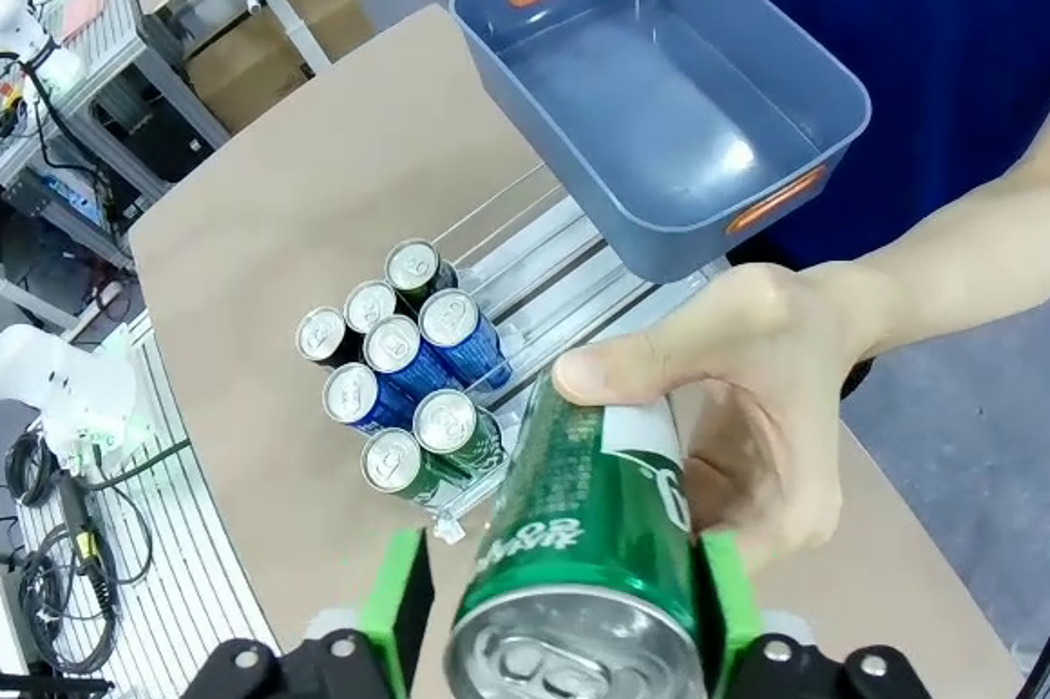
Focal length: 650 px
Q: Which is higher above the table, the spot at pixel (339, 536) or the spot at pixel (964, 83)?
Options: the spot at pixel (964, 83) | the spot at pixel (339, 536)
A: the spot at pixel (964, 83)
